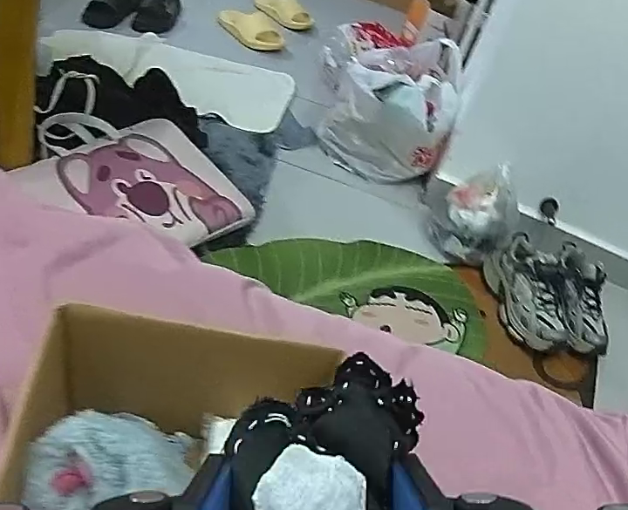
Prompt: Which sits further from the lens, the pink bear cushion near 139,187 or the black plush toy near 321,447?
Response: the pink bear cushion

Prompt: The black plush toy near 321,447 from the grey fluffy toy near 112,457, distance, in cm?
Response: 15.9 centimetres

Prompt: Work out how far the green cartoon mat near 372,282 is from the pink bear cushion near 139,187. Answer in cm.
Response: 45.4 centimetres

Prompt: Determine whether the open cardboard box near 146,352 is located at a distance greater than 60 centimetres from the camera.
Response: no

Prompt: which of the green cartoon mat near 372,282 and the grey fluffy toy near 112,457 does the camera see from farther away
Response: the green cartoon mat

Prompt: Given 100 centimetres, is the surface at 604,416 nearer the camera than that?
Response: yes

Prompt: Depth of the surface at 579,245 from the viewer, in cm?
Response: 140.6 centimetres

